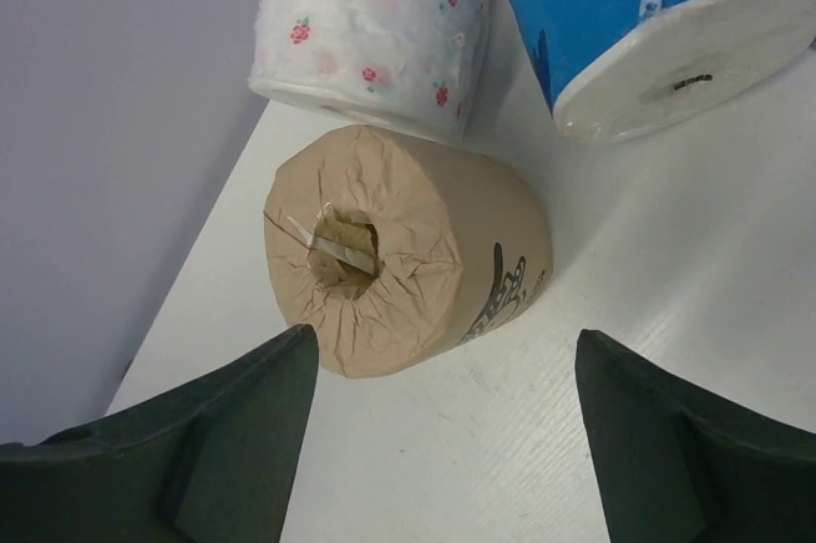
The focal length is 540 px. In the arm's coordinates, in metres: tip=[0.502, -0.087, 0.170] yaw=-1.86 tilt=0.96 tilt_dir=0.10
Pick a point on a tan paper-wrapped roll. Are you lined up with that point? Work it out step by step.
Tan paper-wrapped roll: at (410, 244)
Going straight down, the gripper lands at: (588, 301)
Error right in the image: about -0.039 m
Error up in the image: about 0.027 m
Image right, in the arm's axes = (cos(yaw), sin(yaw)) = (cos(-1.86), sin(-1.86)) = (-0.285, -0.958)
Image up, in the arm's axes = (-sin(yaw), cos(yaw)) = (0.958, -0.285)
Move = error right * image right + error up * image up = -0.039 * (-0.285, -0.958) + 0.027 * (0.958, -0.285) = (0.037, 0.030) m
Goal = tip + move = (0.502, -0.087) + (0.037, 0.030) = (0.539, -0.057) m
Distance to move = sqrt(0.037^2 + 0.030^2) = 0.048 m
Lined up (within 0.02 m)? 0.048 >= 0.02, so no
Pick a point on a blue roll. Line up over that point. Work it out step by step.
Blue roll: at (652, 42)
Going straight down, the gripper lands at: (588, 301)
Error right in the image: about 0.047 m
Error up in the image: about 0.092 m
Image right, in the arm's axes = (cos(yaw), sin(yaw)) = (cos(-1.86), sin(-1.86)) = (-0.285, -0.958)
Image up, in the arm's axes = (-sin(yaw), cos(yaw)) = (0.958, -0.285)
Move = error right * image right + error up * image up = 0.047 * (-0.285, -0.958) + 0.092 * (0.958, -0.285) = (0.075, -0.071) m
Goal = tip + move = (0.502, -0.087) + (0.075, -0.071) = (0.577, -0.158) m
Distance to move = sqrt(0.075^2 + (-0.071)^2) = 0.103 m
Lined up already (within 0.02 m)? 0.103 >= 0.02, so no
